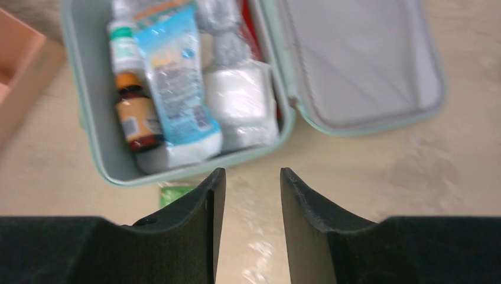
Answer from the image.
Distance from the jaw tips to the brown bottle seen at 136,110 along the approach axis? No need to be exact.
15cm
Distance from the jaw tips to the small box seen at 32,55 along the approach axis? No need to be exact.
22cm
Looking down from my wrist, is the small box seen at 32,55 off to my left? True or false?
True
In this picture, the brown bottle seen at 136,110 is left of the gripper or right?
Left
